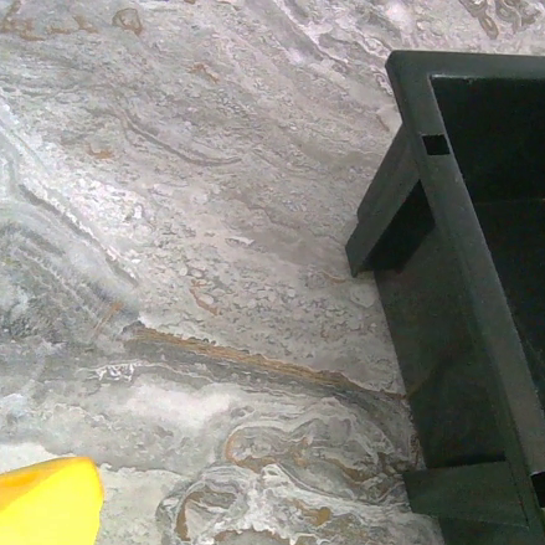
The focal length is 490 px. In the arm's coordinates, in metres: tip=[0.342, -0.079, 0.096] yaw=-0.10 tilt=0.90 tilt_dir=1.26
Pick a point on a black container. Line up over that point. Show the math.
Black container: at (539, 235)
Where the gripper would land: (280, 497)
Offset right in the picture ≈ 0.116 m
Offset up in the picture ≈ 0.115 m
Picture right, in the arm's axes = (cos(yaw), sin(yaw)) = (cos(-0.10), sin(-0.10)) = (0.995, -0.100)
Picture up, in the arm's axes = (-sin(yaw), cos(yaw)) = (0.100, 0.995)
Move = offset right × picture right + offset up × picture up = 0.116 × (0.995, -0.100) + 0.115 × (0.100, 0.995) = (0.127, 0.103) m
New position = tip + move = (0.342, -0.079) + (0.127, 0.103) = (0.469, 0.024) m
Distance to move = √(0.127² + 0.103²) = 0.164 m
Lined up before moving (within 0.02 m)? 0.164 ≥ 0.02, so no
